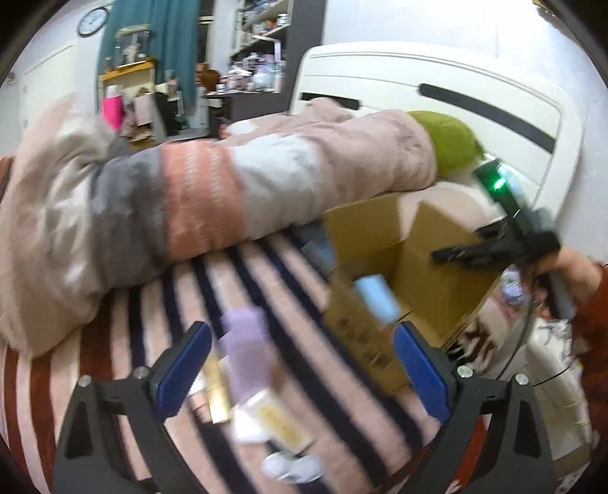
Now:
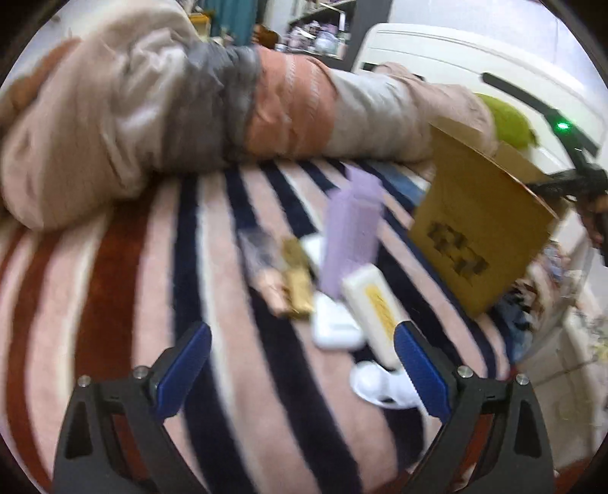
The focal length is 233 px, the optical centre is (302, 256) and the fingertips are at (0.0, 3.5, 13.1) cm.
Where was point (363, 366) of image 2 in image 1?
[269, 457]
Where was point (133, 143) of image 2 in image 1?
[77, 290]
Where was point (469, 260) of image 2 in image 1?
[375, 352]
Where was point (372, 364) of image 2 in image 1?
[276, 455]
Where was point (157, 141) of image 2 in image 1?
[95, 281]
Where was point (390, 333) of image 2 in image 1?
[288, 432]
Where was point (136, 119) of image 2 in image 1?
[71, 273]
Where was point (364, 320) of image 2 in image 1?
[266, 428]
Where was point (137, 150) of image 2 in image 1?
[82, 293]
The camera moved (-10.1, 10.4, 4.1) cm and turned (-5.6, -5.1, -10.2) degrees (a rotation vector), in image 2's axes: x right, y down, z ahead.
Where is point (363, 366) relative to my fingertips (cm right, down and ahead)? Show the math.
Same point in image 1: (269, 457)
Lens distortion: too large to triangulate
Depth ≈ 16.5 cm
Right of the camera ≈ 4.8 cm
Down from the camera ≈ 8.7 cm
From the fingertips = (right, down, depth) - fingertips = (4.8, 8.7, 16.5) - (0.0, 3.5, 13.1) = (4.8, 5.2, 3.4) cm
Between the fingers? no
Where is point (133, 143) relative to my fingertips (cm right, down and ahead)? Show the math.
Same point in image 1: (77, 290)
Lens distortion: too large to triangulate
Depth ≈ 18.8 cm
Right of the camera ≈ -19.2 cm
Down from the camera ≈ -12.8 cm
From the fingertips = (right, down, depth) - fingertips = (-19.2, -12.8, 18.8) - (0.0, 3.5, 13.1) = (-19.2, -16.3, 5.7) cm
Between the fingers? no
